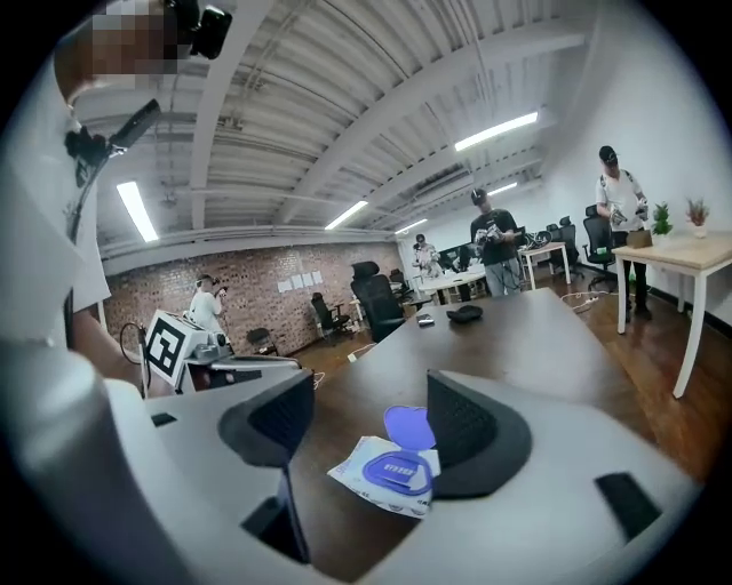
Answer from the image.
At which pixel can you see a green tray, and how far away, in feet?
The camera can't see the green tray from here.
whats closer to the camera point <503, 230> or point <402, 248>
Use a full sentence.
In the depth comparison of point <503, 230> and point <402, 248>, the closer one is point <503, 230>.
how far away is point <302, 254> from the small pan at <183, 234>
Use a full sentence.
I can't tell, because I don't see any small pan.
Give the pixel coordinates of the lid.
<408, 426>
